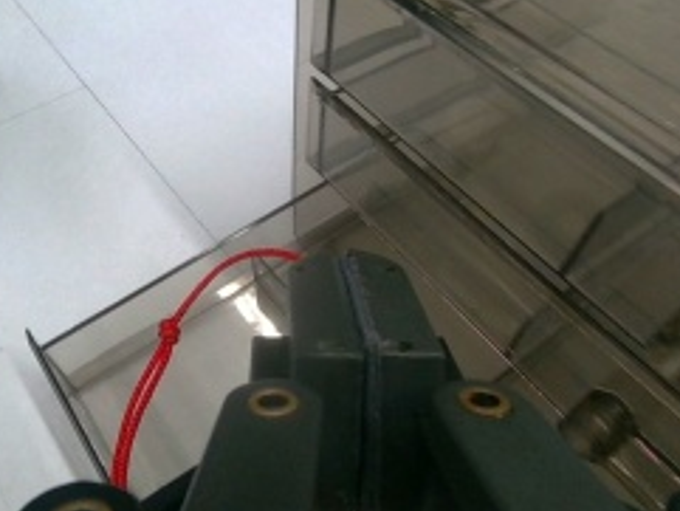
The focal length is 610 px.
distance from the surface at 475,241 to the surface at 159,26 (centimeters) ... 20.6
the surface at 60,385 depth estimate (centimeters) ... 16.9
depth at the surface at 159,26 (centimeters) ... 27.4
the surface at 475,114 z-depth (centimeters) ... 11.9
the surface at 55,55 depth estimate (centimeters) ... 25.8
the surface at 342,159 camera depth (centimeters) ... 16.0
